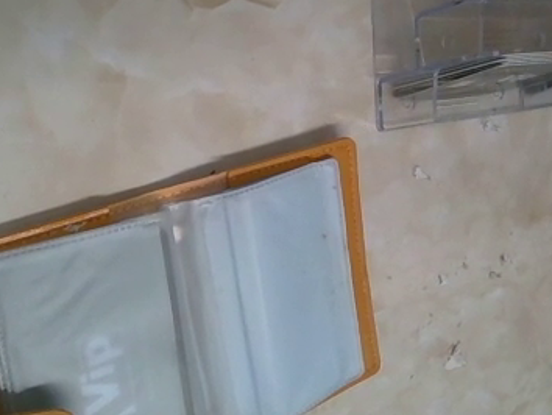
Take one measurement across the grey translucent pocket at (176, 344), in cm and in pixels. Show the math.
Actual size ≈ 13.1 cm
Edges: (0, 395), (352, 295)
Size in pixels = √((352 − 0)² + (395 − 295)²) = 366 px
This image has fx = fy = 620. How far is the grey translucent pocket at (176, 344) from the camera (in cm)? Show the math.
Distance from the camera = focal length × actual size / size in pixels = 620 × 13.1 / 366 = 22.2 cm
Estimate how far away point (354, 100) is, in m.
0.253
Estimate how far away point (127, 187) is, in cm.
20.2
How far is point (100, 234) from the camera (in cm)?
18.9
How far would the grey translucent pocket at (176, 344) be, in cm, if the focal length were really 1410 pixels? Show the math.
Distance from the camera = focal length × actual size / size in pixels = 1410 × 13.1 / 366 = 50.5 cm
